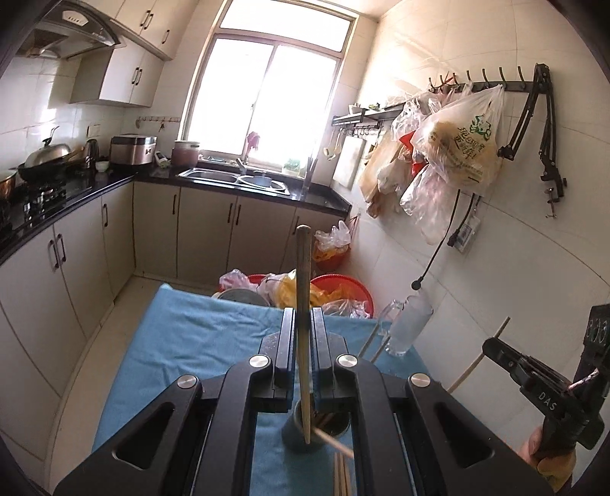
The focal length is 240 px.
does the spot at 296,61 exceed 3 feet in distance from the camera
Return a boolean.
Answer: true
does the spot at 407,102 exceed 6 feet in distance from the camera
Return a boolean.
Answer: false
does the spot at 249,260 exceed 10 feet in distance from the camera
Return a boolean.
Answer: false
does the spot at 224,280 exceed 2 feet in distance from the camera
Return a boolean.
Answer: true
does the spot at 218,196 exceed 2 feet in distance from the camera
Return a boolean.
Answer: true
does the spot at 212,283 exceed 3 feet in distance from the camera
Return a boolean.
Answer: true
